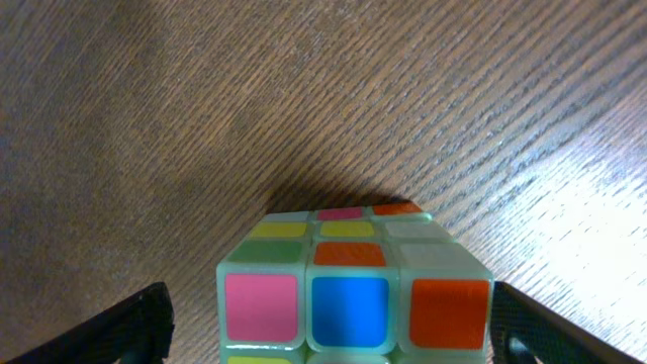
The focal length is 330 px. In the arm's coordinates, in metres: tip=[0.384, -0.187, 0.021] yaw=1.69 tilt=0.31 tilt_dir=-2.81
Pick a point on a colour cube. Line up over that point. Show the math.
Colour cube: at (351, 282)
Going straight down, the gripper lands at: (319, 301)
Gap right in the picture ≈ 0.008 m
Gap up in the picture ≈ 0.018 m
Picture right, in the arm's axes = (cos(yaw), sin(yaw)) = (cos(1.69), sin(1.69)) = (-0.119, 0.993)
Picture up, in the arm's axes = (-sin(yaw), cos(yaw)) = (-0.993, -0.119)
Move = gap right × picture right + gap up × picture up = 0.008 × (-0.119, 0.993) + 0.018 × (-0.993, -0.119) = (-0.019, 0.006) m
Target = tip + move = (0.384, -0.187) + (-0.019, 0.006) = (0.365, -0.181) m
Length of the move = √((-0.019)² + 0.006²) = 0.01992 m
Lined up before the move (within 0.02 m)? 0.01992 < 0.02, so yes
